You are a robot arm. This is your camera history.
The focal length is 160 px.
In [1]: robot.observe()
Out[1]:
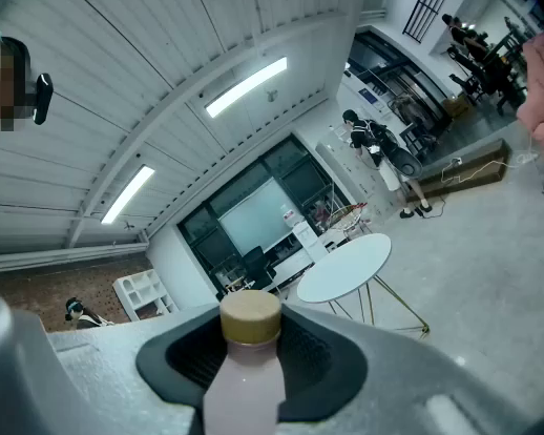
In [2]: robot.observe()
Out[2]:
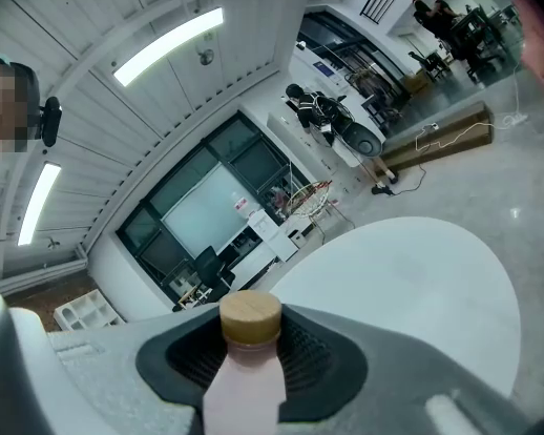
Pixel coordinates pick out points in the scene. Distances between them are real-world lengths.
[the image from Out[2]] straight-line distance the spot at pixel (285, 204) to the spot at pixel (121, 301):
3.83 meters.
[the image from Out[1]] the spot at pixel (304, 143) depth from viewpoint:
3.22 meters.
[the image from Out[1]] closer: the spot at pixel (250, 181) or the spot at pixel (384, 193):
The spot at pixel (384, 193).
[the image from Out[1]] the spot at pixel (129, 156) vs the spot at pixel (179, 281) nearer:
The spot at pixel (129, 156).
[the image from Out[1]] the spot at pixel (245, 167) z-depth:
3.57 meters.
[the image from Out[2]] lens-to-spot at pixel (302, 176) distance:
2.93 meters.
